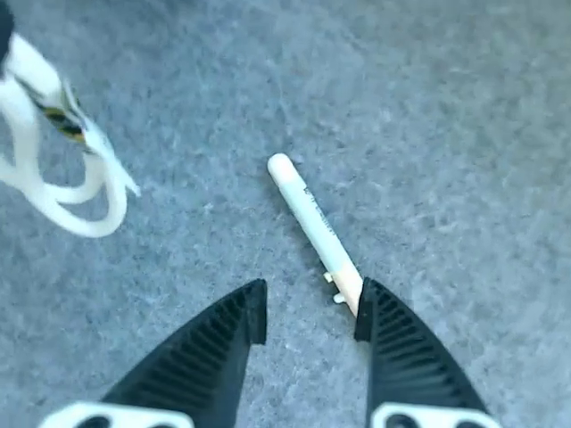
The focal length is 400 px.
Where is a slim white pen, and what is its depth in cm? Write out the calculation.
Pixel: (314, 230)
Endpoints: (308, 238), (330, 226)
Size in pixels = √((330 − 308)² + (238 − 226)²) = 25 px
Physical size ≈ 1.2 cm
Depth = focal length × physical size ÷ size in pixels = 400 × 1.2 ÷ 25 = 19.2 cm
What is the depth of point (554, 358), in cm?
20.6
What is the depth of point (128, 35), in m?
0.198
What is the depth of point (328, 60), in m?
0.202
